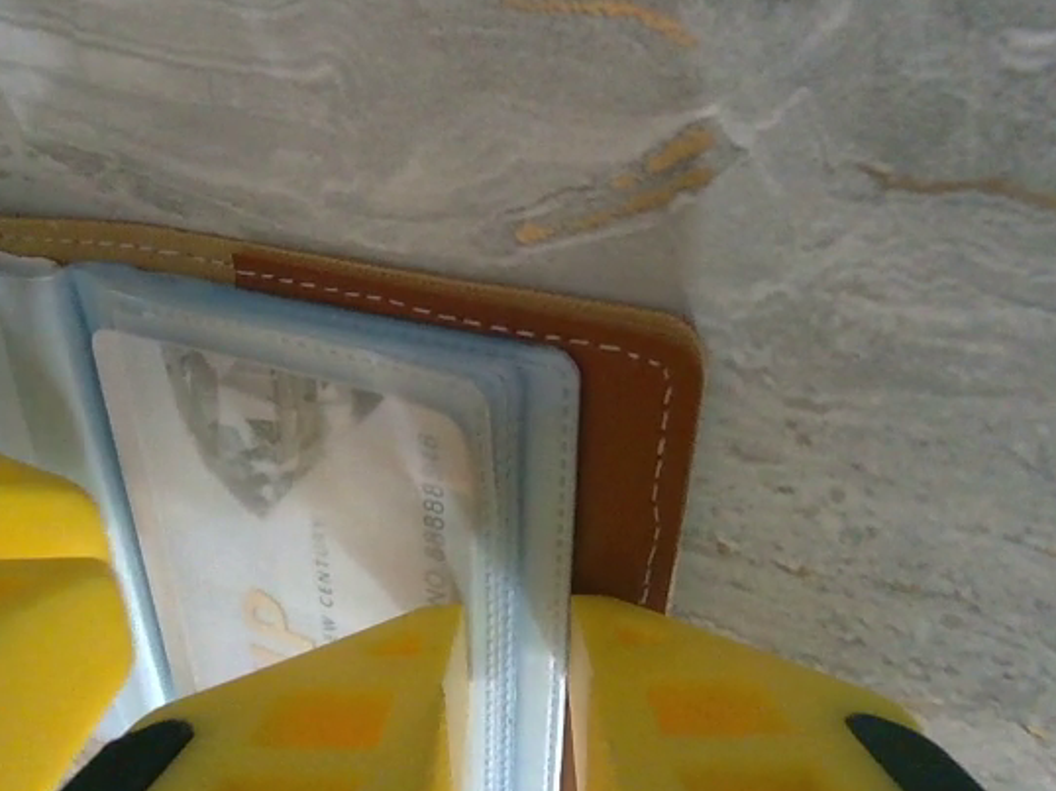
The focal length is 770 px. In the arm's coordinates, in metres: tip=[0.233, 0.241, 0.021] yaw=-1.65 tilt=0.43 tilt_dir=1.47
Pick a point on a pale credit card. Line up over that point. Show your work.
Pale credit card: at (305, 507)
Going straight down, the gripper lands at: (519, 636)
Error right in the image ≈ -0.027 m
Error up in the image ≈ 0.015 m
Image right, in the arm's axes = (cos(yaw), sin(yaw)) = (cos(-1.65), sin(-1.65)) = (-0.079, -0.997)
Image up, in the arm's axes = (-sin(yaw), cos(yaw)) = (0.997, -0.079)
Move = error right * image right + error up * image up = -0.027 * (-0.079, -0.997) + 0.015 * (0.997, -0.079) = (0.017, 0.026) m
Goal = tip + move = (0.233, 0.241) + (0.017, 0.026) = (0.250, 0.267) m
Distance to move = sqrt(0.017^2 + 0.026^2) = 0.031 m
Lined up before moving (within 0.02 m)? 0.031 >= 0.02, so no
